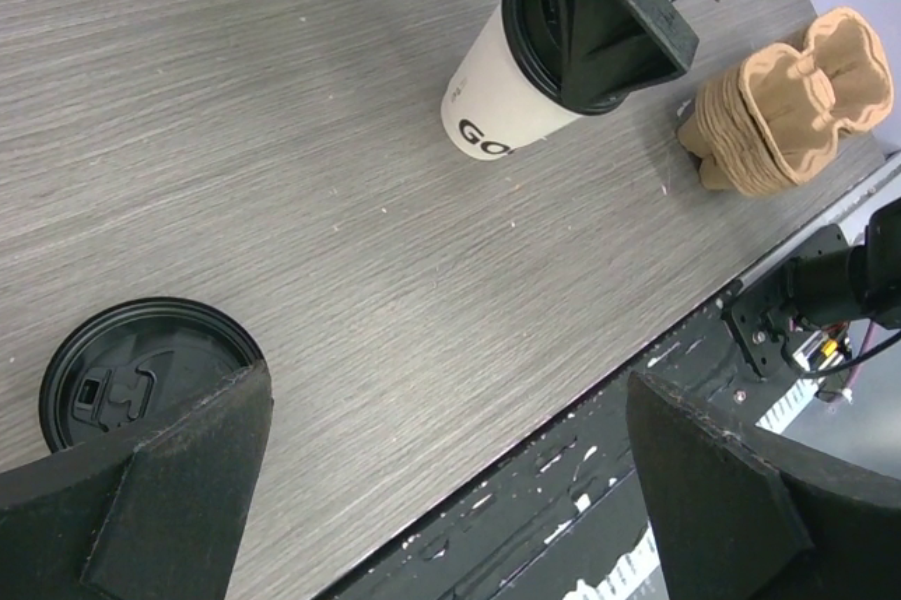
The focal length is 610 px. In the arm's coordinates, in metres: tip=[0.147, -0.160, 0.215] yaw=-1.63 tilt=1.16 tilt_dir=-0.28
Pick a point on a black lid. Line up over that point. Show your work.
Black lid: at (158, 347)
Where the gripper would land: (278, 419)
Error right in the picture ≈ -0.063 m
Error up in the picture ≈ 0.030 m
Picture right, in the arm's axes = (cos(yaw), sin(yaw)) = (cos(-1.63), sin(-1.63)) = (-0.059, -0.998)
Picture up, in the arm's axes = (-sin(yaw), cos(yaw)) = (0.998, -0.059)
Move = error right × picture right + error up × picture up = -0.063 × (-0.059, -0.998) + 0.030 × (0.998, -0.059) = (0.034, 0.061) m
Goal = tip + move = (0.147, -0.160) + (0.034, 0.061) = (0.181, -0.099) m
Distance to move = √(0.034² + 0.061²) = 0.070 m
Lined up already (within 0.02 m)? 0.070 ≥ 0.02, so no
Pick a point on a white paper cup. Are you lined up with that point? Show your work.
White paper cup: at (500, 115)
Where the gripper would land: (278, 419)
Error right in the picture ≈ 0.105 m
Error up in the picture ≈ 0.180 m
Picture right, in the arm's axes = (cos(yaw), sin(yaw)) = (cos(-1.63), sin(-1.63)) = (-0.059, -0.998)
Picture up, in the arm's axes = (-sin(yaw), cos(yaw)) = (0.998, -0.059)
Move = error right × picture right + error up × picture up = 0.105 × (-0.059, -0.998) + 0.180 × (0.998, -0.059) = (0.173, -0.115) m
Goal = tip + move = (0.147, -0.160) + (0.173, -0.115) = (0.320, -0.275) m
Distance to move = √(0.173² + (-0.115)²) = 0.208 m
Lined up (within 0.02 m)? 0.208 ≥ 0.02, so no
